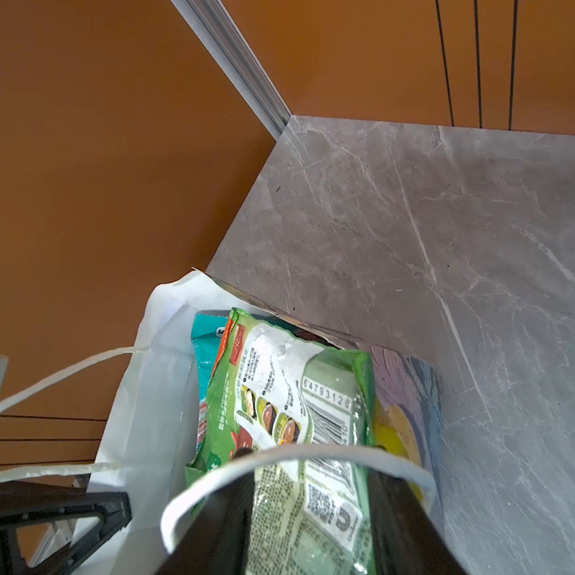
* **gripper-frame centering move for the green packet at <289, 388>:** left: 11 millimetres; down: 26 millimetres
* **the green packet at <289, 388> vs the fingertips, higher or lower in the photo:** higher
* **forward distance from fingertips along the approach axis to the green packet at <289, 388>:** 56 millimetres
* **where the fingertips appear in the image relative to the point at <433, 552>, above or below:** above
